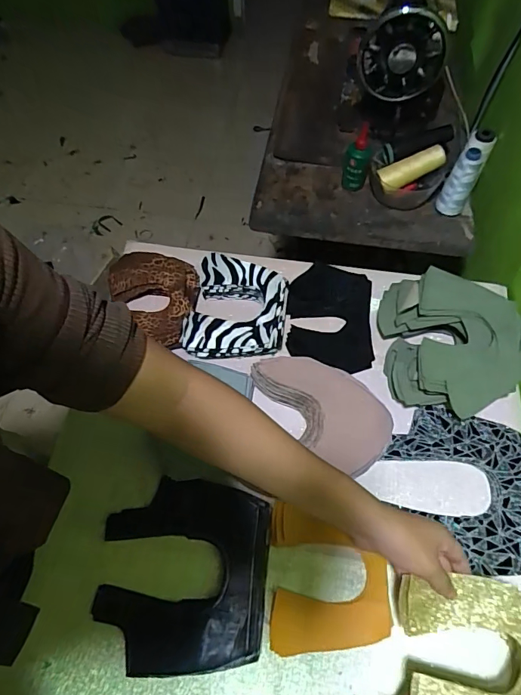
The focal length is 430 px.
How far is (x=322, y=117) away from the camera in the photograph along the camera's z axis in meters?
0.890

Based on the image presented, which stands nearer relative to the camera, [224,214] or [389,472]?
[389,472]

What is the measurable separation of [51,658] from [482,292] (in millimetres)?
669

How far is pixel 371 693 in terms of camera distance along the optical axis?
16.81 inches

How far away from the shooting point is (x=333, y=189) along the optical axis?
0.770 meters

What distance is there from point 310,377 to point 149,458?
0.759 feet

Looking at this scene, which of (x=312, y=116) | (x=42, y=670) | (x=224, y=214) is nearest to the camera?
(x=42, y=670)

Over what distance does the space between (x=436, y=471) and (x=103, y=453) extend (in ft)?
1.379

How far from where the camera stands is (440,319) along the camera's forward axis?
576 mm

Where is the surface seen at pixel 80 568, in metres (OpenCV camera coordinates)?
(-0.204, 0.250, 0.482)

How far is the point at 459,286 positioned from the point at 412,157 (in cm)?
26.0

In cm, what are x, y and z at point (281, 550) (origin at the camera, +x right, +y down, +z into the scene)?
(2.4, 23.3, 48.9)

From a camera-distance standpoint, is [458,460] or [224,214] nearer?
[458,460]

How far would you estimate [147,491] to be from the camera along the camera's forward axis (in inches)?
20.70

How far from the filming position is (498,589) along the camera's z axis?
39.5 centimetres

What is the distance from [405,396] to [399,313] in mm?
117

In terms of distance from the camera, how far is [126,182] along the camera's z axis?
6.258 feet

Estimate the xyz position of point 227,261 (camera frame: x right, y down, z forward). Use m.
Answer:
(-0.050, -0.130, 0.642)

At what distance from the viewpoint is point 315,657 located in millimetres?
443

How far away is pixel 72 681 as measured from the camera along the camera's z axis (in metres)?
0.434

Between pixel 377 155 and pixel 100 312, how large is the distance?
24.68 inches

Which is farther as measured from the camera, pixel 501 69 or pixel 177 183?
pixel 177 183

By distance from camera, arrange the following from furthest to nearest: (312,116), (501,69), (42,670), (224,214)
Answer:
(224,214), (312,116), (501,69), (42,670)
